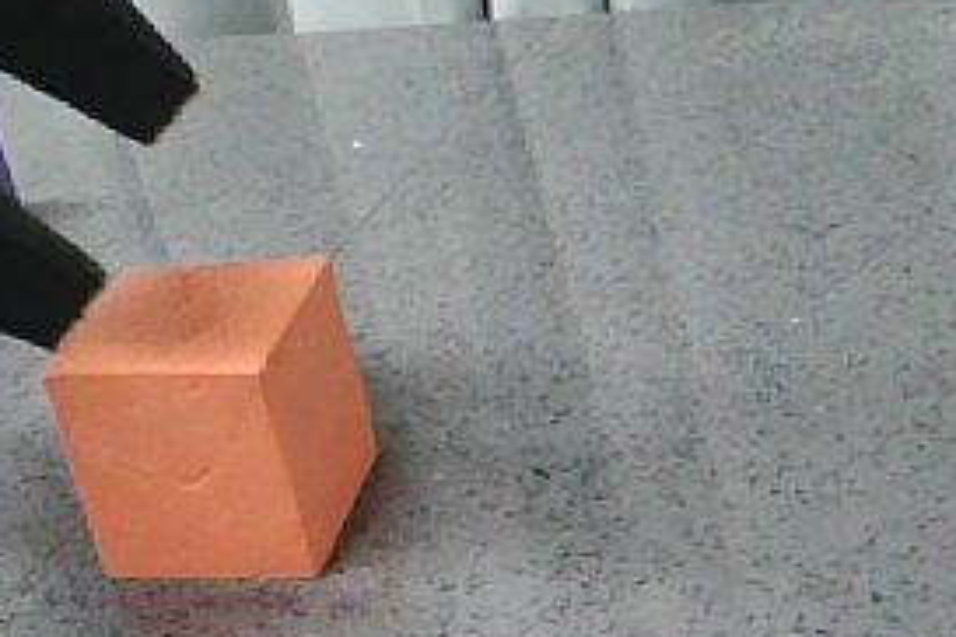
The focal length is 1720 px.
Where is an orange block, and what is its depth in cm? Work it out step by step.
Location: (222, 442)
Endpoints: (200, 269), (225, 576)
Apparent size = √((225 − 200)² + (576 − 269)²) = 308 px
True size ≈ 8.0 cm
Distance from the camera = focal length × true size / apparent size = 1720 × 8.0 / 308 = 44.7 cm
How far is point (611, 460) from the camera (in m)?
0.448
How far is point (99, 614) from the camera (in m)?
0.438
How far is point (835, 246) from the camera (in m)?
0.521
